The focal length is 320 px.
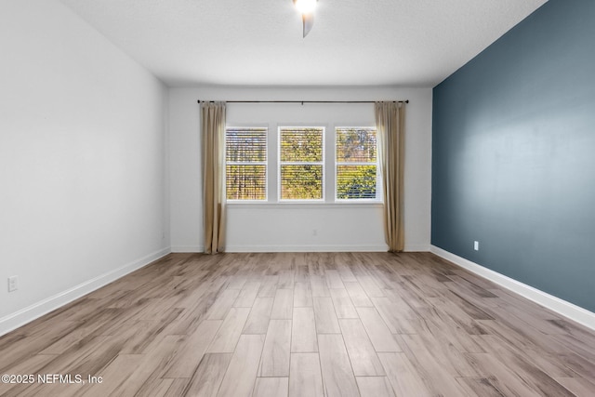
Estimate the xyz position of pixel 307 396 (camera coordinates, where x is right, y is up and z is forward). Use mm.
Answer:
(49, -998, 1623)

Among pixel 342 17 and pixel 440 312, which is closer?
pixel 440 312

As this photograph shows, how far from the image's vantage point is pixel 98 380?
69.7 inches

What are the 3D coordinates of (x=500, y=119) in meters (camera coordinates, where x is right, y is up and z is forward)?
(2.36, 0.92, 3.74)

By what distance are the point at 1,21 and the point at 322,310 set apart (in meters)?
3.38

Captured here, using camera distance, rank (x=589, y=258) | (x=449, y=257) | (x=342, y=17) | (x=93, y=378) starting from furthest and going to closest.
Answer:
(x=449, y=257), (x=342, y=17), (x=589, y=258), (x=93, y=378)

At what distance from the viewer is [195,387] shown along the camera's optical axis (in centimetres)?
171

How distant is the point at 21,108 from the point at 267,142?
11.6 ft

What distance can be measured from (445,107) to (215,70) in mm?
3627

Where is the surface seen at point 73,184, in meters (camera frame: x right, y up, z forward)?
(-2.22, 0.14, 3.20)

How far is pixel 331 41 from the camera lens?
382 cm

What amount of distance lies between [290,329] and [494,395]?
1331 mm

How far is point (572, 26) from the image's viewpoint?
108 inches

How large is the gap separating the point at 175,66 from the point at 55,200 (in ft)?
8.53

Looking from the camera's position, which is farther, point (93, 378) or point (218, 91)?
point (218, 91)

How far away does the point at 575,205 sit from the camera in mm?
2729

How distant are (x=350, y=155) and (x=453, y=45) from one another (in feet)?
7.64

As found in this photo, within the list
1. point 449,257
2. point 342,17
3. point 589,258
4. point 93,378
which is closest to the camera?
point 93,378

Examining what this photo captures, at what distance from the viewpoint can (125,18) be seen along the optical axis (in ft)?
10.9

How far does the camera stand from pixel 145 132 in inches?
187

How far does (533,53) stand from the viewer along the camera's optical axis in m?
3.21

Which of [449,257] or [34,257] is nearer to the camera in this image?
[34,257]

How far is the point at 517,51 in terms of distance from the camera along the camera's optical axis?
3.44 meters
